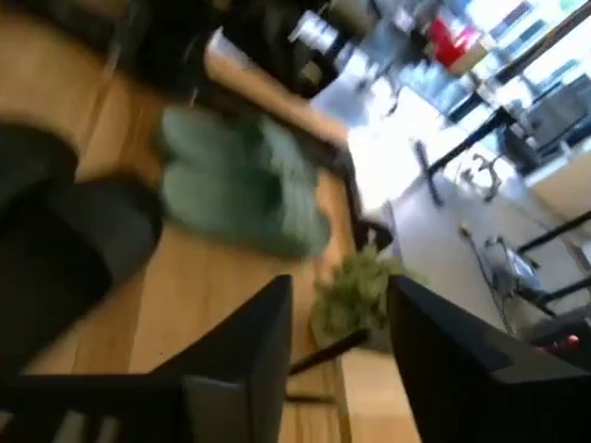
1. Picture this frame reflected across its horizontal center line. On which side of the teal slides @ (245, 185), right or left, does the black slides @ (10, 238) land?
left
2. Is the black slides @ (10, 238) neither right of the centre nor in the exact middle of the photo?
yes
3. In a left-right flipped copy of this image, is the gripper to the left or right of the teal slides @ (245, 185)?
left
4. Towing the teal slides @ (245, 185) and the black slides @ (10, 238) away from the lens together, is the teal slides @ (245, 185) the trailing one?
no
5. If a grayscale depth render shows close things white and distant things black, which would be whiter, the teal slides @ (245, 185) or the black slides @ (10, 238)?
the black slides
